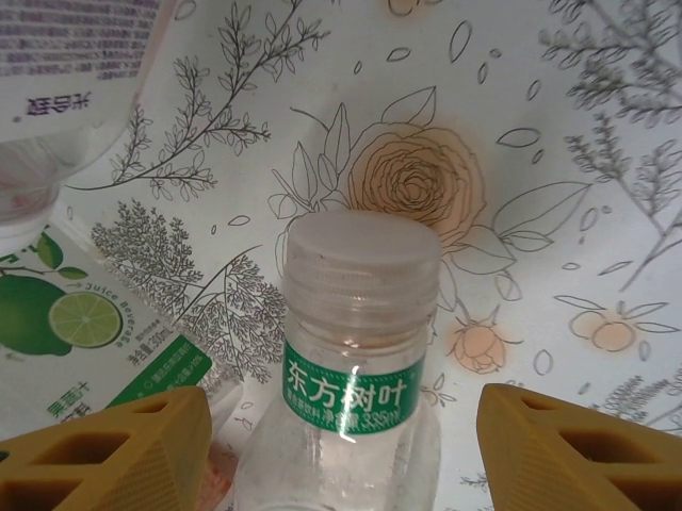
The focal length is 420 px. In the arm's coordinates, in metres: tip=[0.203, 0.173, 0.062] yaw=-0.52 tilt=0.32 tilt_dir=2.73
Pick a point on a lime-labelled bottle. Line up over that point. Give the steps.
Lime-labelled bottle: pixel (75, 331)
Where the gripper would land: (355, 381)
Offset right in the picture ≈ -0.100 m
Offset up in the picture ≈ -0.015 m (measured in the arm's xy plane; from this camera angle, the point appears above the landing spot)
Picture right, in the arm's axes = (cos(yaw), sin(yaw)) = (cos(-0.52), sin(-0.52)) = (0.868, -0.497)
Picture up, in the arm's axes = (-sin(yaw), cos(yaw)) = (0.497, 0.868)
Move = offset right × picture right + offset up × picture up = -0.100 × (0.868, -0.497) + (-0.015) × (0.497, 0.868) = (-0.094, 0.037) m
Goal = tip + move = (0.203, 0.173) + (-0.094, 0.037) = (0.109, 0.210) m
Length of the move = √((-0.094)² + 0.037²) = 0.101 m
Lined up already (within 0.02 m)? 0.101 ≥ 0.02, so no
